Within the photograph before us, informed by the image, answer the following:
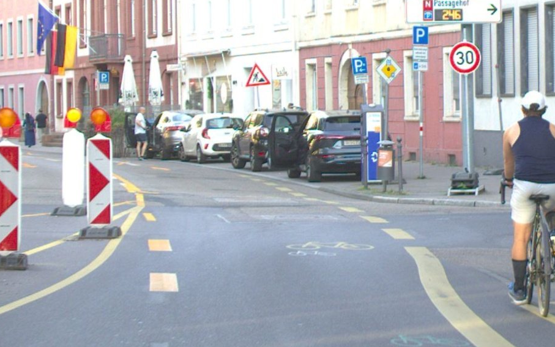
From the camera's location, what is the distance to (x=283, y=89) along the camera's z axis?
73.1 metres

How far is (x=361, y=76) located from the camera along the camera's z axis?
63.7 metres

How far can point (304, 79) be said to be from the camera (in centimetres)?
7091

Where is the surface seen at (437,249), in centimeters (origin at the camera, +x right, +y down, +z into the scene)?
(175, 82, 2287)

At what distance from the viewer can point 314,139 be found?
1962 inches

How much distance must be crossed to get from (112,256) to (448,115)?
115 ft

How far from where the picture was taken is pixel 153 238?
23.8 meters

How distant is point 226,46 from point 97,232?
5484 cm

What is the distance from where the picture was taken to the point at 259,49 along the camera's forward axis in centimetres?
7577

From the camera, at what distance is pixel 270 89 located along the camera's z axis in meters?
75.7

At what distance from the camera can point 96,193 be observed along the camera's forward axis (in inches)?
1193

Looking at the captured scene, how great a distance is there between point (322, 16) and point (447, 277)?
4976cm

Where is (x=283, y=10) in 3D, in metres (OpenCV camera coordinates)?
(0.19, -5.63, 72.82)

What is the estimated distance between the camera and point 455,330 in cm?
1459

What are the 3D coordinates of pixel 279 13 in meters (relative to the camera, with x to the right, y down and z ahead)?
(0.05, -5.58, 73.54)
